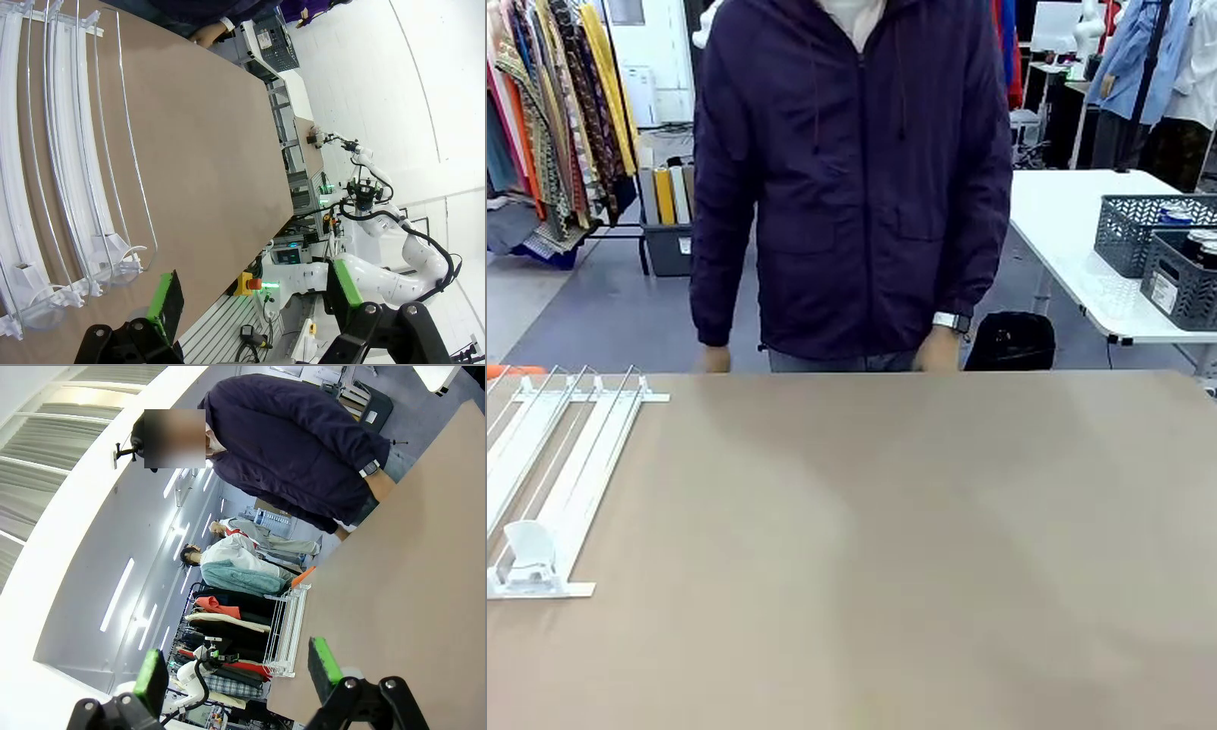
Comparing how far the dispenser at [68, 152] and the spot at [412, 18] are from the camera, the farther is the spot at [412, 18].
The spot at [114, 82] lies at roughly 38.0 centimeters from the camera.
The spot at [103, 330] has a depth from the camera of 8.6 centimeters.
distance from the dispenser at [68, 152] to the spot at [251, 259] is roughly 54.1 centimeters
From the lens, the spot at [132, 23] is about 42.6 centimeters away.
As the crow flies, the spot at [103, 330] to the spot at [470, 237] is 558.6 centimeters.
